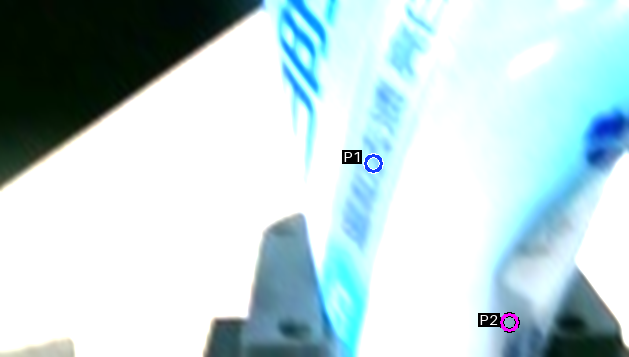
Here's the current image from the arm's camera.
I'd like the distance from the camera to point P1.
6.7 centimetres
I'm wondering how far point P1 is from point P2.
1.8 centimetres
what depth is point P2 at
6.8 centimetres
